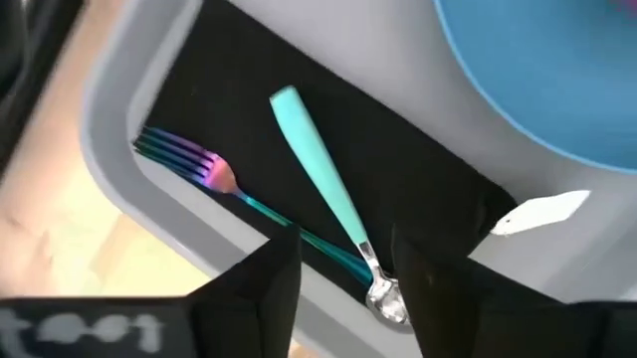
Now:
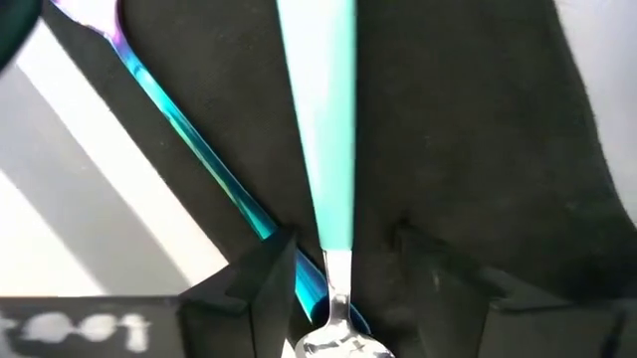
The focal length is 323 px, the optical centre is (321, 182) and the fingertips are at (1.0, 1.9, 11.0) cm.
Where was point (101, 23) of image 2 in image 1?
[230, 189]
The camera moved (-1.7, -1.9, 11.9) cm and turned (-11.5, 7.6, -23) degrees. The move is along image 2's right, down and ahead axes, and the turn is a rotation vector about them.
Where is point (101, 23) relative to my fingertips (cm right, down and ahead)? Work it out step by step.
In image 1: (230, 189)
Lens distortion: small
With the camera's turn undone = (230, 189) rotated by (11.5, -7.6, 23) degrees = (198, 76)
Parallax in x = 198 - 101 = 97 px
Pixels from centre = 198 - 321 = -123 px
Depth = (focal length * move right - pixels from centre * move ahead) / parallax = (323 * (-1.7) - (-123) * 11.9) / 97 = (-549.1 - (-1463.7)) / 97 = 914.6 / 97 = 9.4 cm
Right of the camera = (x - centre x) * depth / focal length = (101 - 321) * 9.4 / 323 = -6.4 cm
Down from the camera = (y - centre y) * depth / focal length = (23 - 182) * 9.4 / 323 = -4.6 cm
From the fingertips = (right, down, depth) - fingertips = (-6.4, -4.6, 9.4) - (1.0, 1.9, 11.0) = (-7.4, -6.5, -1.6) cm
Between the fingers? no
